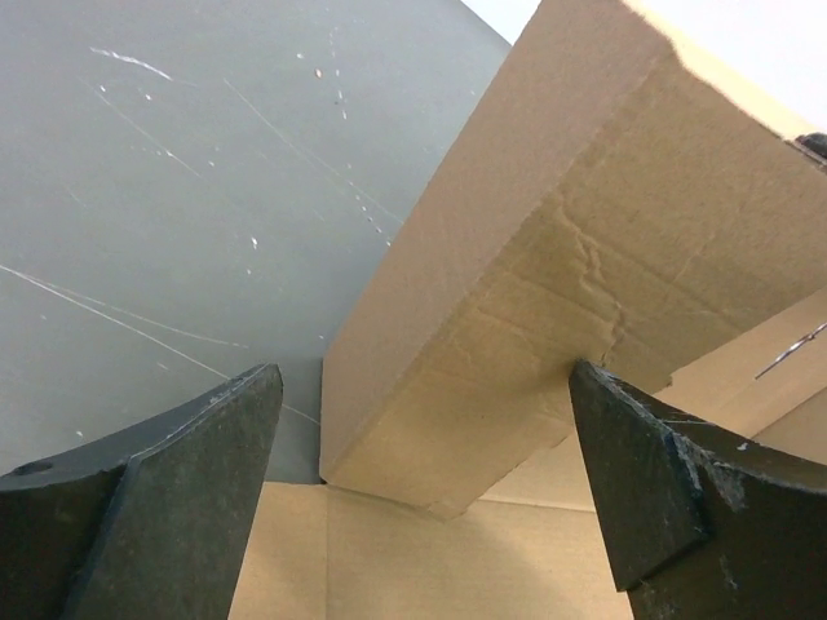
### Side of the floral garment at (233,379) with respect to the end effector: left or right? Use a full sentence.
I can't answer that: there isn't a floral garment in the photo.

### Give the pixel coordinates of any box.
(556,258)

